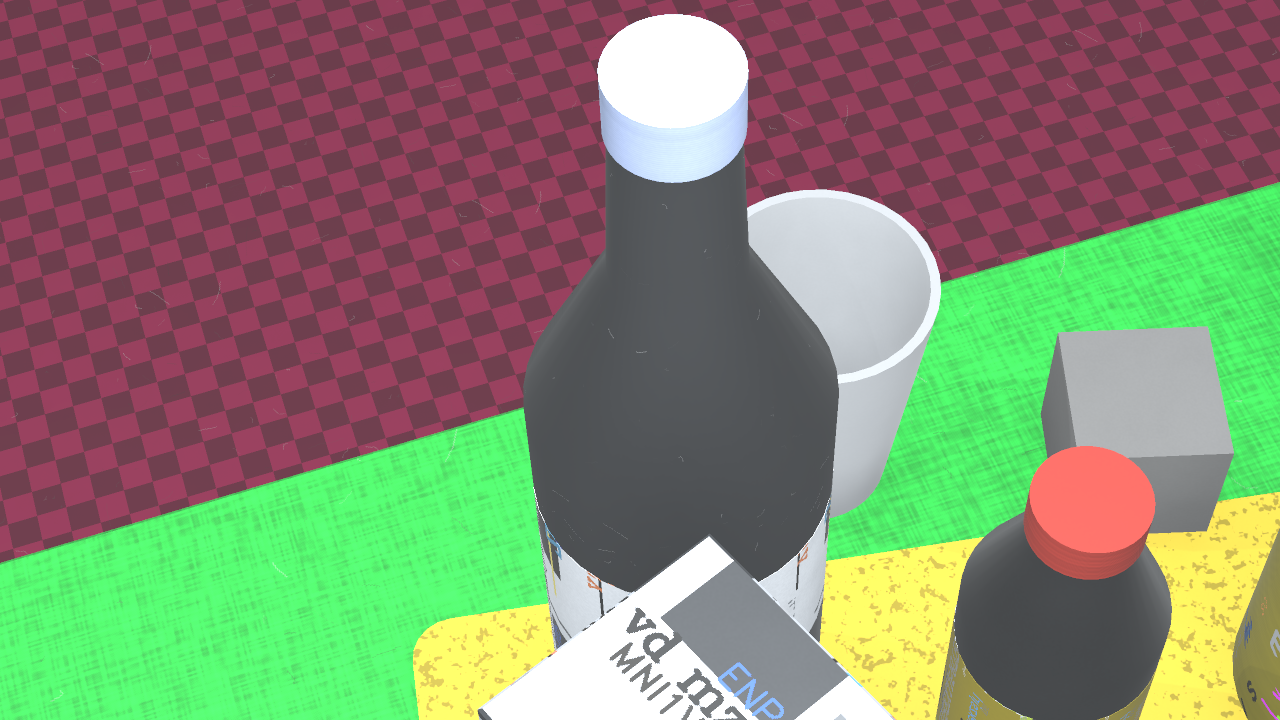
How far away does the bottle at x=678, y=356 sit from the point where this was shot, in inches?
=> The camera is 19.8 inches from the bottle at x=678, y=356.
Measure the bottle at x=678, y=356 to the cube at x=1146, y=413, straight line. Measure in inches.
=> The distance is about 9.9 inches.
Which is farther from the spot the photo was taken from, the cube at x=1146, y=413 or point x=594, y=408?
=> It would be the cube at x=1146, y=413.
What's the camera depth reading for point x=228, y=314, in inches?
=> Estimated at 73.0 inches.
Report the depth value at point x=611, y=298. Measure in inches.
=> The depth is 19.9 inches.
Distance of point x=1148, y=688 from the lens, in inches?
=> Looks like 23.7 inches.
